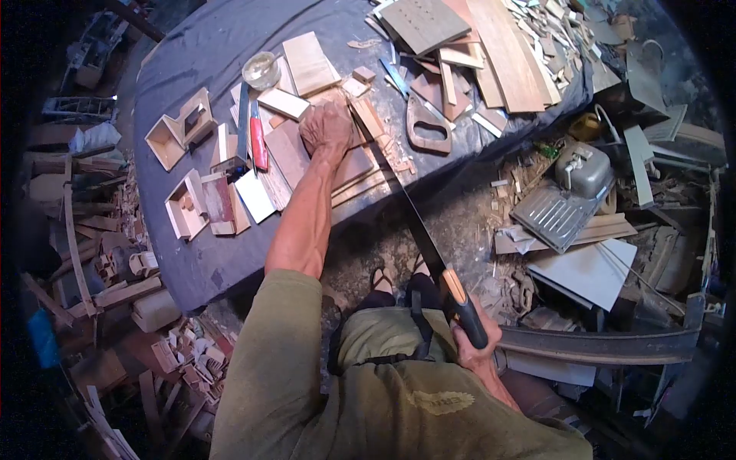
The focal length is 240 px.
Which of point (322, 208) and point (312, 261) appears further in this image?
point (322, 208)

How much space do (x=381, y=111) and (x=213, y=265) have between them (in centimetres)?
55.7

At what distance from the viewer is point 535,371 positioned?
1.07 m

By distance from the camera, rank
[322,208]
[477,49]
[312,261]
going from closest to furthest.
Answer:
[312,261] < [322,208] < [477,49]

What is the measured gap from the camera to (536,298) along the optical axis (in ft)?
4.16

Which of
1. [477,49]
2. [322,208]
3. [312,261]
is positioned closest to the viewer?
[312,261]

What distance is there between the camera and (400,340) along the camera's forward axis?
0.42 m

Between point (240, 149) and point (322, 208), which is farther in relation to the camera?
point (240, 149)

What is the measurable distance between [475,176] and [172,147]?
142.9 cm

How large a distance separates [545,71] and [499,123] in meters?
0.32

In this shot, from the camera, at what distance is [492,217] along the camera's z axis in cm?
130.3

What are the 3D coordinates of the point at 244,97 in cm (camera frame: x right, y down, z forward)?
(-31.9, -31.7, 44.1)

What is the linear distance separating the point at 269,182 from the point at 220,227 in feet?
0.54

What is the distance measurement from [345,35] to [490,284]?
4.709 feet

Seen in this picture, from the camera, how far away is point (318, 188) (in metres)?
0.33

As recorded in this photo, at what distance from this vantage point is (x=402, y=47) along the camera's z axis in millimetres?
489

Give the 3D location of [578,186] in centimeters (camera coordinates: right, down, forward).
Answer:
(118.0, -24.6, 98.2)

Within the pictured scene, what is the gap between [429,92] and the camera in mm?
478

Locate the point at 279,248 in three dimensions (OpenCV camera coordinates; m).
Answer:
(-0.109, 0.022, 0.249)

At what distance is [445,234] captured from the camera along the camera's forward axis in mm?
1285

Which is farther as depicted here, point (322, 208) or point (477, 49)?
point (477, 49)

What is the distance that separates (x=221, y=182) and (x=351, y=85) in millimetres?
369

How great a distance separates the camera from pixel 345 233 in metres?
1.24
